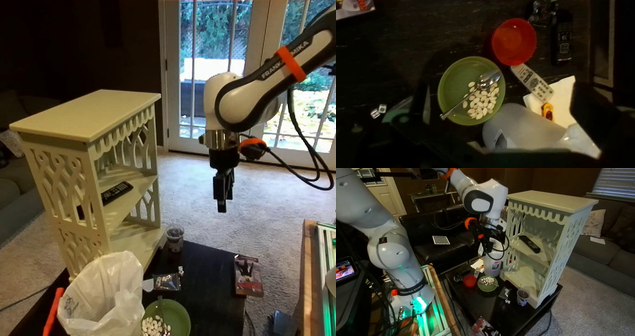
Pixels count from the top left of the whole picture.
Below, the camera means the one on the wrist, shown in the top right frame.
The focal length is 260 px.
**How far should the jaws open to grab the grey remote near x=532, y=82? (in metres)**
0.047 metres

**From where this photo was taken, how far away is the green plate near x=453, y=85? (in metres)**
0.681 metres

